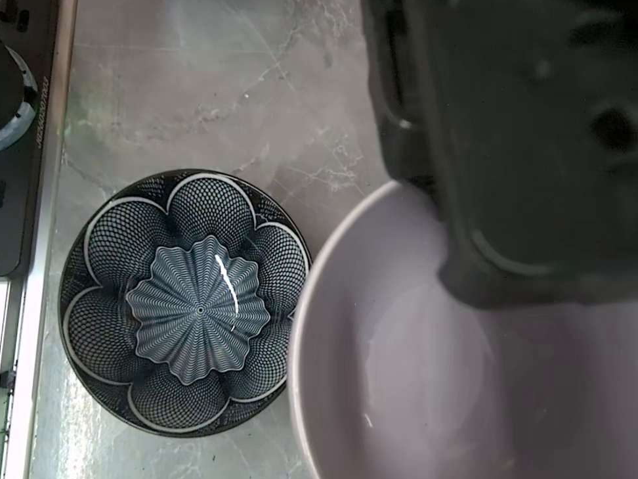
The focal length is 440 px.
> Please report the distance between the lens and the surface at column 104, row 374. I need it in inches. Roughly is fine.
About 7 in.
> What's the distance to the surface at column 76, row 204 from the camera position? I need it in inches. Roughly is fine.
About 10 in.
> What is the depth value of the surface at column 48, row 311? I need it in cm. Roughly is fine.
About 24 cm.
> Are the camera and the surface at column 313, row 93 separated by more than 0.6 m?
Nope.
